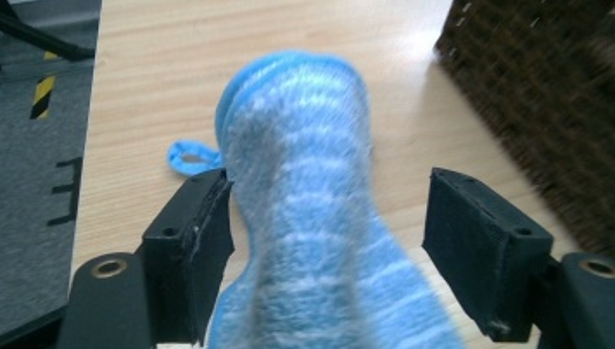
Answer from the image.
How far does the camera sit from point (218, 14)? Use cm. about 31 centimeters
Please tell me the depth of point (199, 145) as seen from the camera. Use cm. about 22 centimeters
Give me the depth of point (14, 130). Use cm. about 105 centimeters
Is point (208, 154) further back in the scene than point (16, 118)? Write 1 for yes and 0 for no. 0
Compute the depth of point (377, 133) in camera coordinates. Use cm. about 23 centimeters
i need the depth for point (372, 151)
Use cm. about 22 centimeters
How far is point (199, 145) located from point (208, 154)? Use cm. about 1 centimeter
